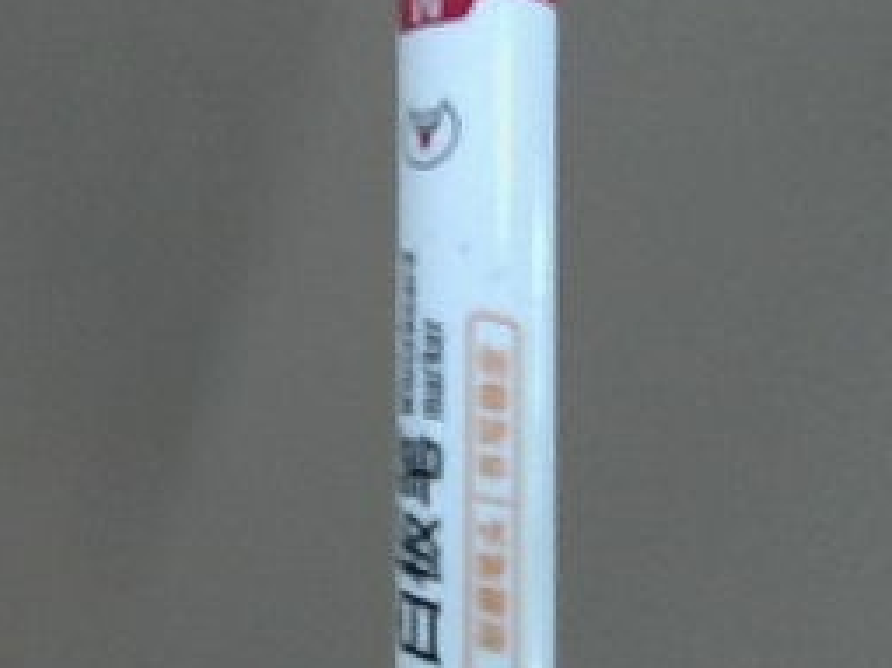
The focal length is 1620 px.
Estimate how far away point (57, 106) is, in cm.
28.4
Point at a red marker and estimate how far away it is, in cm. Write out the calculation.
Location: (470, 564)
Edges: (395, 551), (556, 550)
Size in the image = √((556 − 395)² + (551 − 550)²) = 161 px
Real size ≈ 1.4 cm
Depth = focal length × real size / size in the image = 1620 × 1.4 / 161 = 14.1 cm
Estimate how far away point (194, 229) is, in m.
0.283
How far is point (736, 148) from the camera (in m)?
0.291
